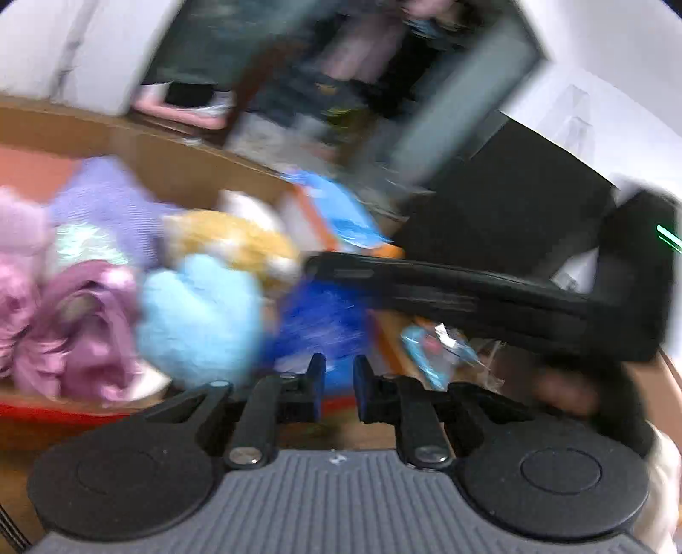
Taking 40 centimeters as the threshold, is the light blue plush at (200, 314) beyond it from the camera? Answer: Nope.
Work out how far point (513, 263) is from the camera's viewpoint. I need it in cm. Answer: 38.1 centimeters.
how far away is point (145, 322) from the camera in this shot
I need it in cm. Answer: 14.1 centimeters.
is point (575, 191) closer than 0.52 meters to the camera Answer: Yep.
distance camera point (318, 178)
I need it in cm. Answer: 36.8 centimeters.
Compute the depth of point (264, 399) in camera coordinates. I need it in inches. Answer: 3.5 inches.
